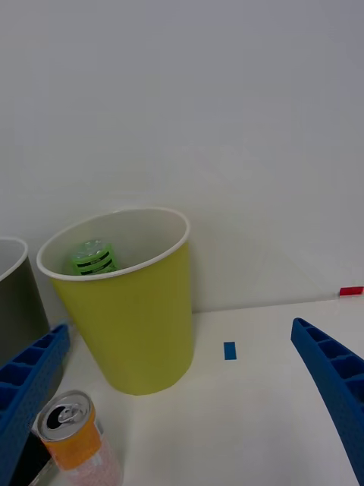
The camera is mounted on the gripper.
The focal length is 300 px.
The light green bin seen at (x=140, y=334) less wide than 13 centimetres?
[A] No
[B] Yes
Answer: [A] No
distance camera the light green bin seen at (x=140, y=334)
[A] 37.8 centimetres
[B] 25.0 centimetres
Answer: [A] 37.8 centimetres
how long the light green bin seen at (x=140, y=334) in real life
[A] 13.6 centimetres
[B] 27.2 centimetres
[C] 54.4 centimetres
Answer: [B] 27.2 centimetres
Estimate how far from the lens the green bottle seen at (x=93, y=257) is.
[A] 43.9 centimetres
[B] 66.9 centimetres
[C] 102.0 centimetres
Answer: [A] 43.9 centimetres
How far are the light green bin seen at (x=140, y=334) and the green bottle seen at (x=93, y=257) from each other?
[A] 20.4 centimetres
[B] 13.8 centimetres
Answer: [B] 13.8 centimetres
